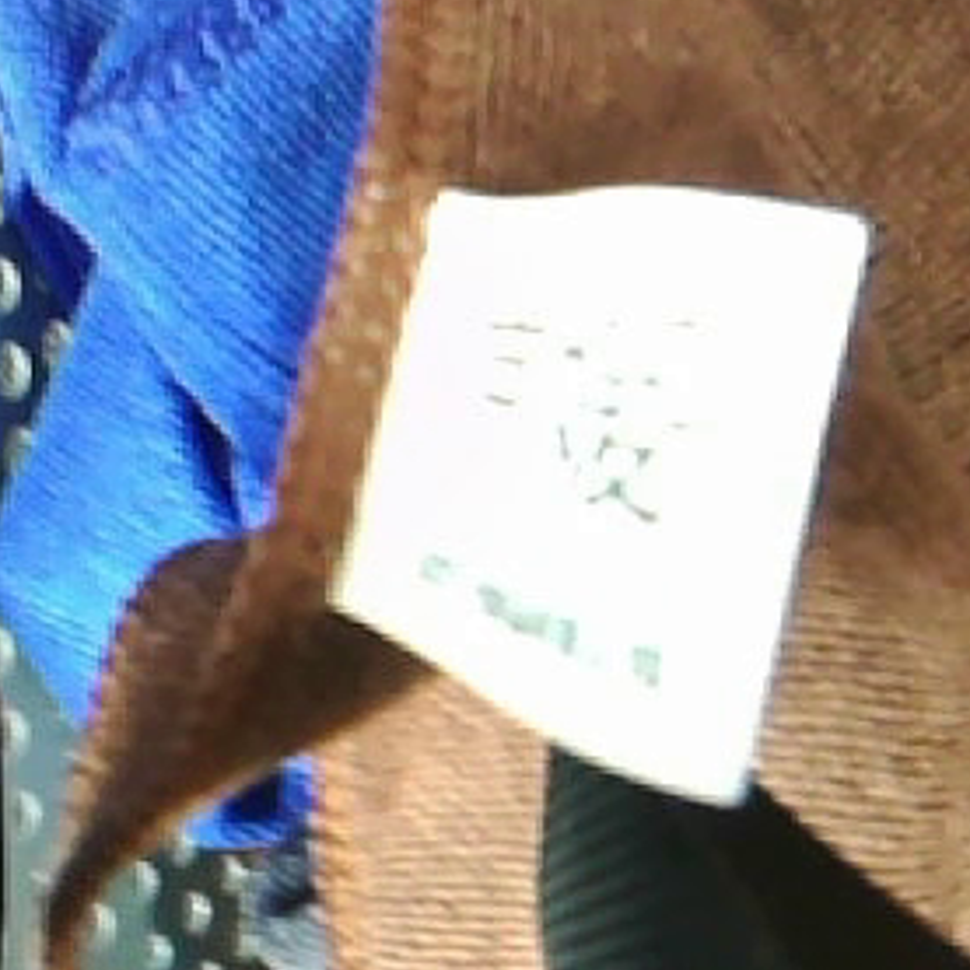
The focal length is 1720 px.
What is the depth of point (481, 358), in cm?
9.3
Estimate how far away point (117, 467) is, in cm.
18.1
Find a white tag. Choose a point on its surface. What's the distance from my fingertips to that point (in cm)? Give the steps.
Where the fingertips would meet: pixel (262, 796), depth ≈ 12.1 cm
White tag: pixel (586, 506), depth ≈ 8.1 cm
Forward = object depth - fingertip depth = 8.1 - 12.1 = -4.0 cm
Right of the fingertips ≈ 1.5 cm
Down from the fingertips ≈ -2.4 cm
Straight-line distance = √(forward² + right² + down²) = √((-4.0)² + 1.5² + (-2.4)²) = 4.9 cm
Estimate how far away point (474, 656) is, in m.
0.088
